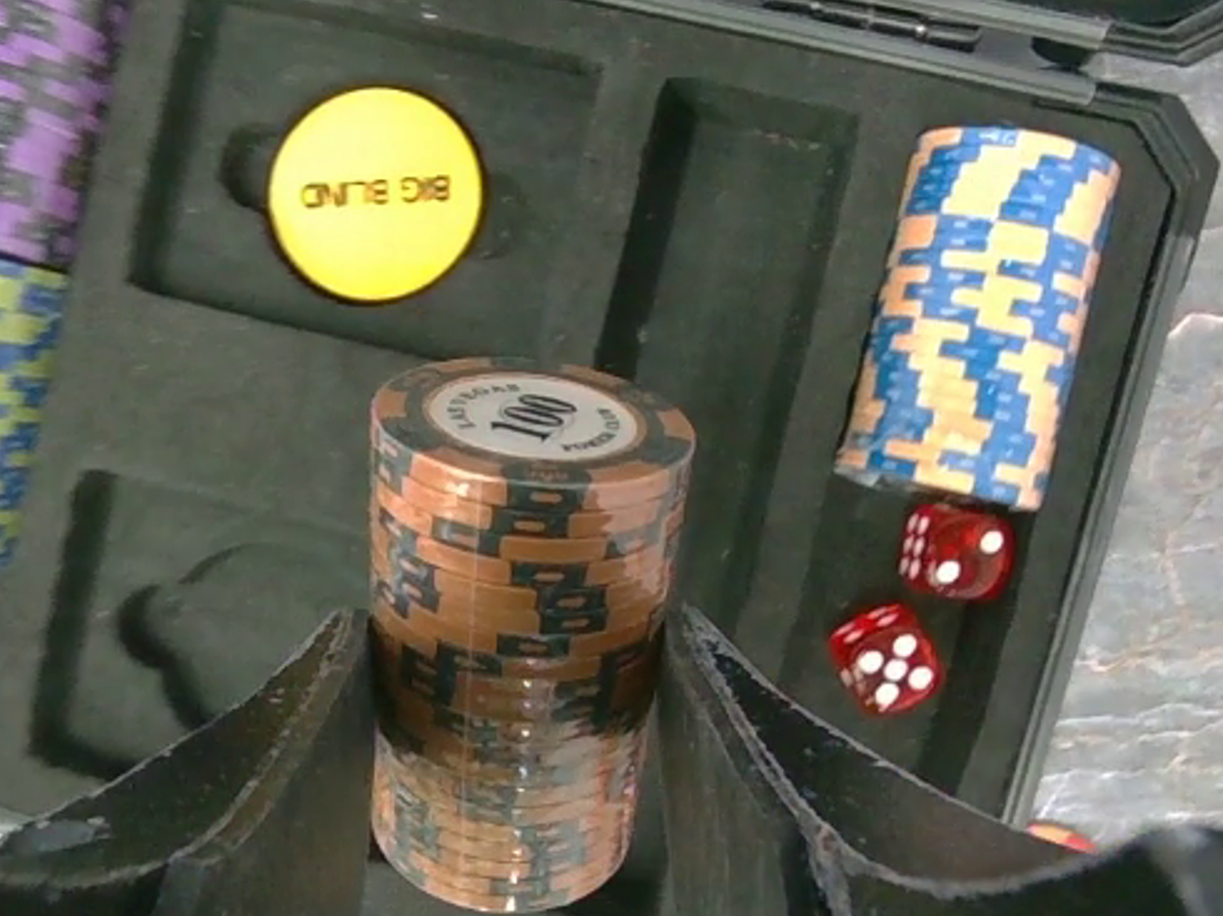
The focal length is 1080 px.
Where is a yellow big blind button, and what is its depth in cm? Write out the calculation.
Pixel: (378, 180)
Endpoints: (376, 88), (376, 303)
Apparent span = 303 − 88 = 215 px
Actual span ≈ 4.8 cm
Distance from the camera = focal length × actual span ÷ apparent span = 1080 × 4.8 ÷ 215 = 24.1 cm
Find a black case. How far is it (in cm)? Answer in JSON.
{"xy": [695, 66], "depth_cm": 21.7}
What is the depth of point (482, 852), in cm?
14.1
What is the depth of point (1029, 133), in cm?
19.5
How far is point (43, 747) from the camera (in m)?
0.241
